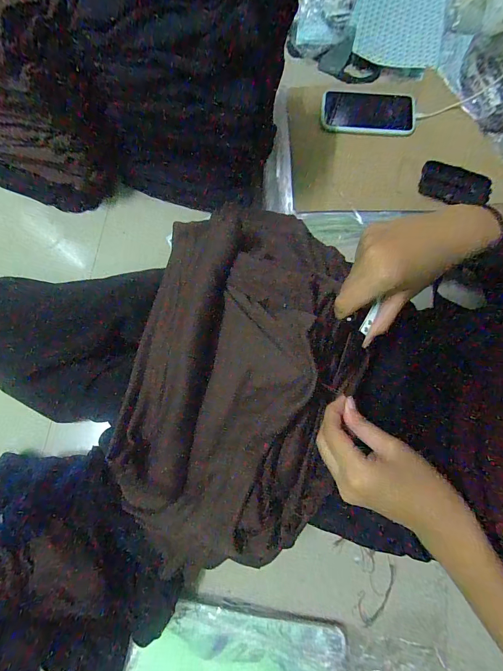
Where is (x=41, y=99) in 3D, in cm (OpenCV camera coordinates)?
(-28.2, -31.3, 43.3)

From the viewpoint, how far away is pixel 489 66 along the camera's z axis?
22.04 inches

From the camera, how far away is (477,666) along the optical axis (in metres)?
0.395

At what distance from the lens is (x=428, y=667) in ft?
1.288

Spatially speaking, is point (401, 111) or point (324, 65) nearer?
point (401, 111)

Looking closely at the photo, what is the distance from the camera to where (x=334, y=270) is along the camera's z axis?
0.313 m

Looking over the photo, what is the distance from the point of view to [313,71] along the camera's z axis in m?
0.660

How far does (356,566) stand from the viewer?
458 millimetres

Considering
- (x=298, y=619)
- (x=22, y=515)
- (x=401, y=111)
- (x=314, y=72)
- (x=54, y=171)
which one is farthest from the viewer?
(x=314, y=72)

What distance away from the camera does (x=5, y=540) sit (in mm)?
369

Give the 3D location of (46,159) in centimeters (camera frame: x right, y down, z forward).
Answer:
(-31.8, -27.0, 49.8)

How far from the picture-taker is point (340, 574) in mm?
456

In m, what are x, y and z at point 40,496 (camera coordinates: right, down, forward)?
(-0.270, 0.206, 0.395)

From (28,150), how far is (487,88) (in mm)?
749

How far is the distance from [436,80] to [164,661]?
1.019m

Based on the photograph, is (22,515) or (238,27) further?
(238,27)

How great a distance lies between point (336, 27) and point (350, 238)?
0.453 meters

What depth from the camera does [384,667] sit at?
0.392 metres

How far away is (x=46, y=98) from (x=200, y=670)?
0.774 m

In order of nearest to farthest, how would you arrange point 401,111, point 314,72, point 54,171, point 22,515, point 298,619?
point 22,515
point 298,619
point 54,171
point 401,111
point 314,72

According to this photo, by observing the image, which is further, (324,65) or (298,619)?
(324,65)

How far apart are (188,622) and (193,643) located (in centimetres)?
2.6

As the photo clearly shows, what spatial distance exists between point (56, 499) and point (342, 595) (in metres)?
0.405
